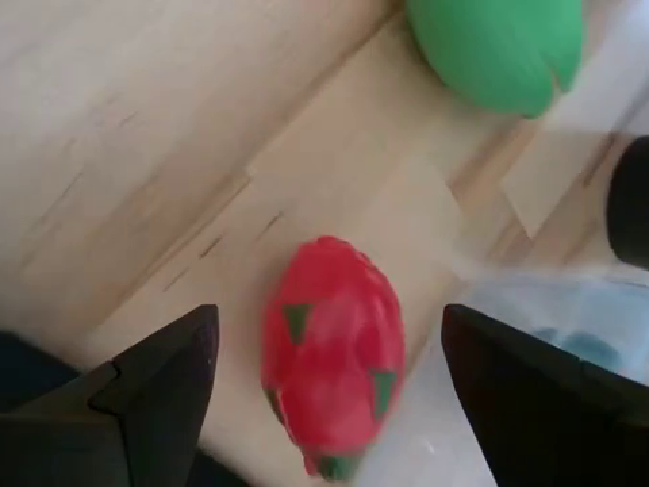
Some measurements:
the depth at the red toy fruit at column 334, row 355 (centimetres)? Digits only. 12
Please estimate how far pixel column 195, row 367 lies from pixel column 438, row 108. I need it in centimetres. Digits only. 15
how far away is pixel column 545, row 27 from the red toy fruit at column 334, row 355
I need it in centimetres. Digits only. 13
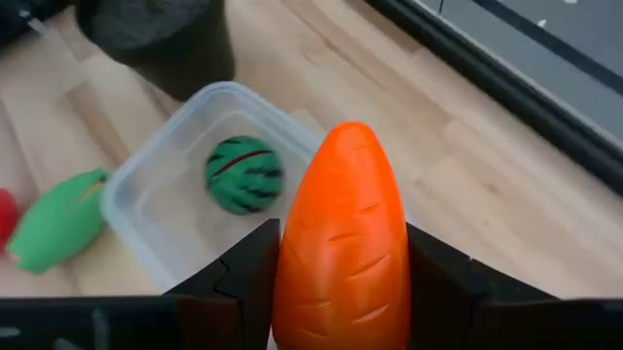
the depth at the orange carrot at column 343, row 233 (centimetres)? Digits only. 8
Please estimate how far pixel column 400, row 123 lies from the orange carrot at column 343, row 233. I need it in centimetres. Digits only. 23
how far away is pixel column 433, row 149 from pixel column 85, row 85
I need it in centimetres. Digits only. 38
